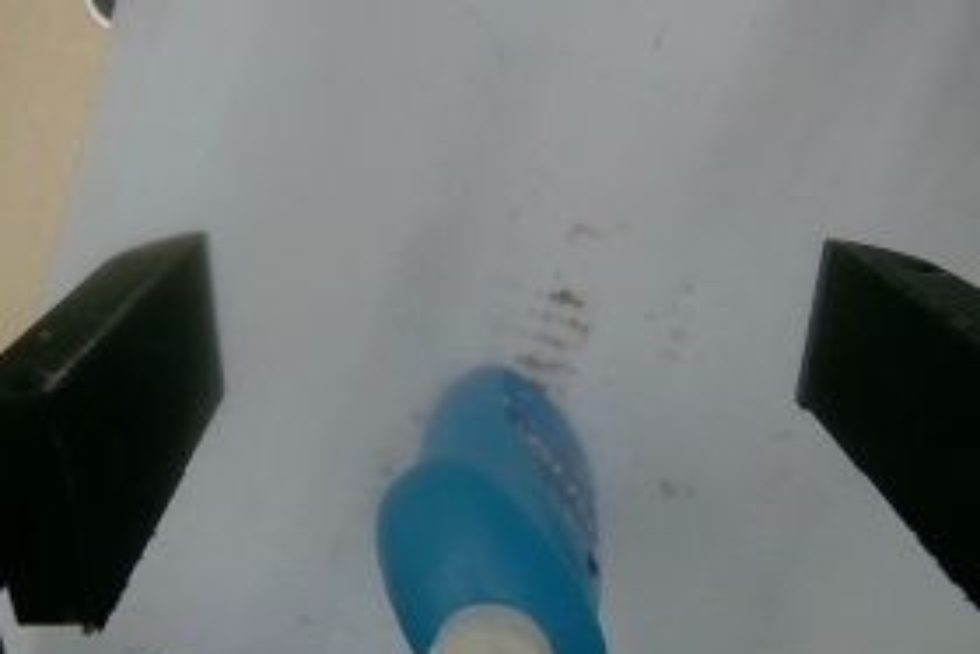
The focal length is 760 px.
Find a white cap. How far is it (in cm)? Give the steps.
Pixel: (491, 641)
Edge pixels: (439, 638), (544, 638)
Size in pixels = 544 - 439 = 105 px
True size ≈ 2.7 cm
Depth = focal length · true size / size in pixels = 760 · 2.7 / 105 = 19.5 cm
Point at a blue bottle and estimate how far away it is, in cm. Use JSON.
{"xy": [488, 529], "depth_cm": 21.5}
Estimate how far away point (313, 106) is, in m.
0.377
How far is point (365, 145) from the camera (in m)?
0.374
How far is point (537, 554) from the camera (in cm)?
21.4
